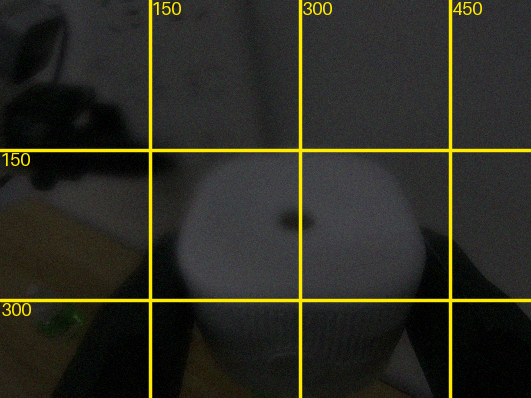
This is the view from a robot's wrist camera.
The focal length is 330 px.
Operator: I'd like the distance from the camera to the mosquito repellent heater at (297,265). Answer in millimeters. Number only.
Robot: 66
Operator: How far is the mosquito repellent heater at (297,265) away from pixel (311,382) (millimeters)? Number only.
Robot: 30
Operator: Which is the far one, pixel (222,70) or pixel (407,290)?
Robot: pixel (222,70)
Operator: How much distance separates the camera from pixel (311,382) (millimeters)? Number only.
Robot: 73
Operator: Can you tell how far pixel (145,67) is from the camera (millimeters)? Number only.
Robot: 187
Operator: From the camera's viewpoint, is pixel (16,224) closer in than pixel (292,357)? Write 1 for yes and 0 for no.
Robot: 0
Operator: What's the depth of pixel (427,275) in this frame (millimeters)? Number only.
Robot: 73
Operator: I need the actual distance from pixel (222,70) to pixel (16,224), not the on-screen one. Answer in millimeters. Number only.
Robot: 512
